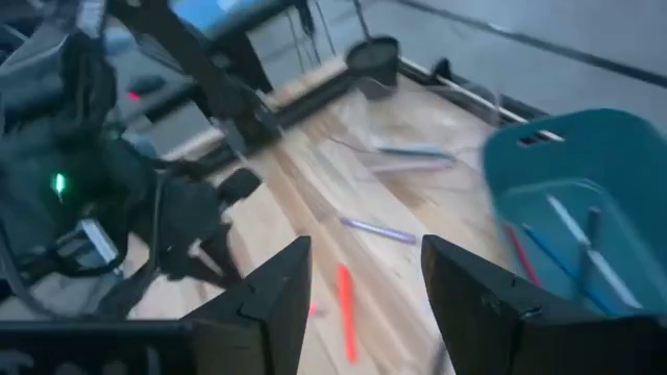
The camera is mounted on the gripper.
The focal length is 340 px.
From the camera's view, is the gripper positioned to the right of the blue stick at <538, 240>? no
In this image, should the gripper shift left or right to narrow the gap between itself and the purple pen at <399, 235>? right
